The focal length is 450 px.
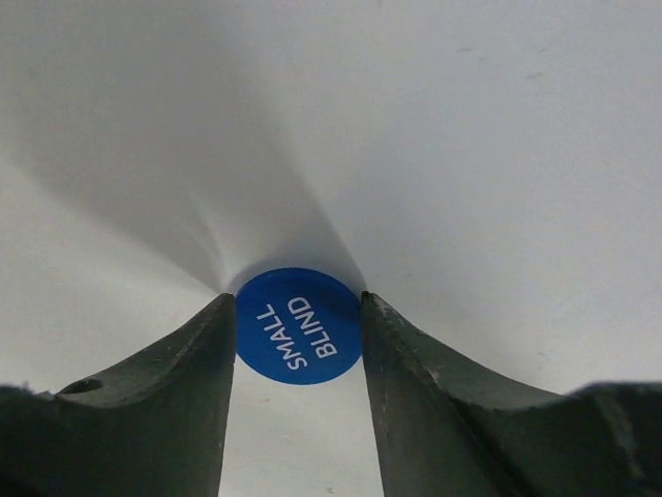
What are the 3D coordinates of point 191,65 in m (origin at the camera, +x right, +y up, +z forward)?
(-0.038, 0.050, 0.118)

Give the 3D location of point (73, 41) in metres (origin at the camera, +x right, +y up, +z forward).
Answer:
(-0.070, 0.056, 0.116)

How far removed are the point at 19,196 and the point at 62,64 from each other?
0.157 ft

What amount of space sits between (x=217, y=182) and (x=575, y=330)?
0.127 m

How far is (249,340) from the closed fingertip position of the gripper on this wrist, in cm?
2.2

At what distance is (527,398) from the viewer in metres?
0.041

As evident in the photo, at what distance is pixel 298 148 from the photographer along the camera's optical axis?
12.8 cm

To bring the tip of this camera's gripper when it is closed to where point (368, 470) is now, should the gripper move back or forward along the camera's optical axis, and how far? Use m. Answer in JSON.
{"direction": "forward", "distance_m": 0.044}

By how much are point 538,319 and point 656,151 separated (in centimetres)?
5.9

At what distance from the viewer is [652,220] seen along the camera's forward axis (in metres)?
0.134

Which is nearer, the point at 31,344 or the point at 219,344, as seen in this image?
the point at 219,344

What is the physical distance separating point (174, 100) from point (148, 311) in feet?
0.252

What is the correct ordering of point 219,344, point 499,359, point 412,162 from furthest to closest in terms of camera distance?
point 499,359
point 412,162
point 219,344

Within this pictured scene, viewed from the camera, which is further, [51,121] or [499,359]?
[499,359]

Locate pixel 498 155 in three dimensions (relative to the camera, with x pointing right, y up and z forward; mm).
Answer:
(46, 26, 127)

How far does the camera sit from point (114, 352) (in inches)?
6.61

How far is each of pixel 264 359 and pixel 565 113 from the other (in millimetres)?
118

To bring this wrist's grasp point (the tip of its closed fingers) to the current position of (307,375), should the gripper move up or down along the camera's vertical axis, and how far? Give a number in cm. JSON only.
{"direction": "down", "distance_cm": 2.7}

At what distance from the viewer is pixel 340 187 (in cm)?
13.3

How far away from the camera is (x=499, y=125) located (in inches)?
4.85

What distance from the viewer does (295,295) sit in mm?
145

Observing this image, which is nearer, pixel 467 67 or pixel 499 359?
pixel 467 67

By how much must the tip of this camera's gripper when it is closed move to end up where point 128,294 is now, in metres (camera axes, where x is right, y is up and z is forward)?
(-0.061, 0.001, 0.005)

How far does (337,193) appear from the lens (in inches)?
5.28

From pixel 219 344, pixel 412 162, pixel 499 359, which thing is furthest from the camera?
pixel 499 359

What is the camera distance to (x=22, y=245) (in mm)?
147
